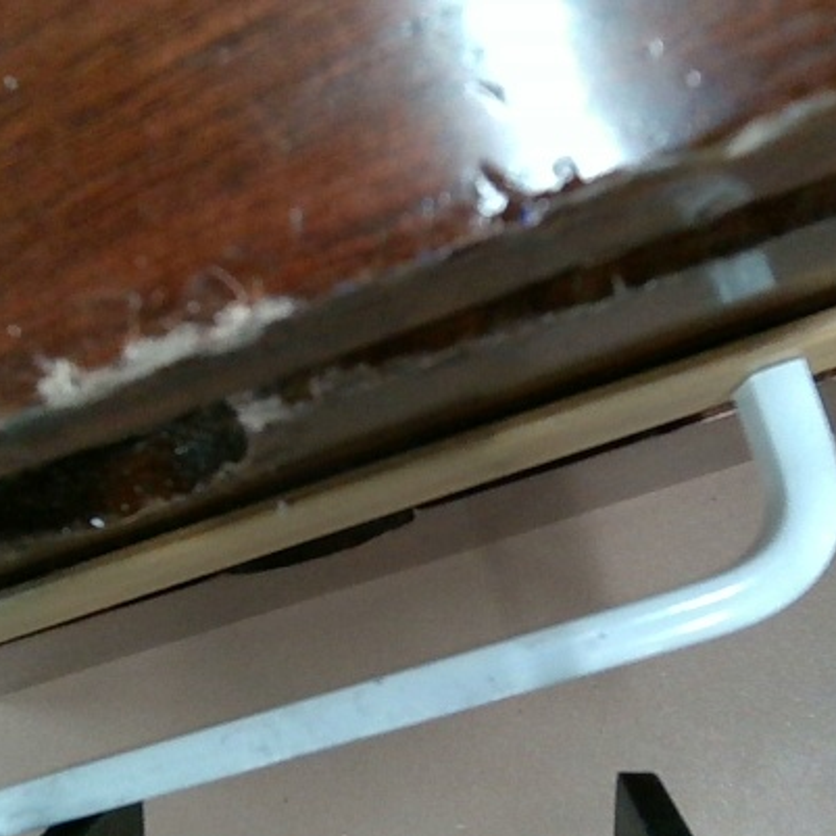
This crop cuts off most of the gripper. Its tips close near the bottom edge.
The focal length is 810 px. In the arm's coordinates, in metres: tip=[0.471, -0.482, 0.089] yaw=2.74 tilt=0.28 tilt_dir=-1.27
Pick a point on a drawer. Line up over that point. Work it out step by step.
Drawer: at (443, 447)
Going straight down, the gripper lands at: (454, 737)
Gap right in the image: about 0.026 m
Gap up in the image: about 0.062 m
Image right, in the arm's axes = (cos(yaw), sin(yaw)) = (cos(2.74), sin(2.74)) = (-0.920, 0.391)
Image up, in the arm's axes = (-sin(yaw), cos(yaw)) = (-0.391, -0.920)
Move = gap right * image right + gap up * image up = 0.026 * (-0.920, 0.391) + 0.062 * (-0.391, -0.920) = (-0.048, -0.047) m
Goal = tip + move = (0.471, -0.482) + (-0.048, -0.047) = (0.423, -0.529) m
Length of the move = sqrt((-0.048)^2 + (-0.047)^2) = 0.067 m
Lined up before moving (within 0.02 m)? 0.067 >= 0.02, so no
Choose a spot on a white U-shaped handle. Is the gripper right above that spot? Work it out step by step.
White U-shaped handle: at (382, 699)
Going straight down, the gripper lands at: (454, 737)
Gap right in the image: about 0.016 m (measured in the arm's xy plane; from this camera angle, the point appears left of the landing spot)
Gap up in the image: about 0.029 m
Image right, in the arm's axes = (cos(yaw), sin(yaw)) = (cos(2.74), sin(2.74)) = (-0.920, 0.391)
Image up, in the arm's axes = (-sin(yaw), cos(yaw)) = (-0.391, -0.920)
Move = gap right * image right + gap up * image up = 0.016 * (-0.920, 0.391) + 0.029 * (-0.391, -0.920) = (-0.026, -0.020) m
Goal = tip + move = (0.471, -0.482) + (-0.026, -0.020) = (0.445, -0.502) m
Length of the move = sqrt((-0.026)^2 + (-0.020)^2) = 0.033 m
Lined up (within 0.02 m)? 0.033 >= 0.02, so no
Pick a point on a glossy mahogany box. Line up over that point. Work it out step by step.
Glossy mahogany box: at (132, 188)
Going straight down, the gripper lands at: (454, 737)
Gap right in the image: about 0.012 m (measured in the arm's xy plane; from this camera angle, the point appears left of the landing spot)
Gap up in the image: about 0.072 m
Image right, in the arm's axes = (cos(yaw), sin(yaw)) = (cos(2.74), sin(2.74)) = (-0.920, 0.391)
Image up, in the arm's axes = (-sin(yaw), cos(yaw)) = (-0.391, -0.920)
Move = gap right * image right + gap up * image up = 0.012 * (-0.920, 0.391) + 0.072 * (-0.391, -0.920) = (-0.039, -0.062) m
Goal = tip + move = (0.471, -0.482) + (-0.039, -0.062) = (0.432, -0.544) m
Length of the move = sqrt((-0.039)^2 + (-0.062)^2) = 0.073 m
Lined up before moving (within 0.02 m)? 0.073 >= 0.02, so no
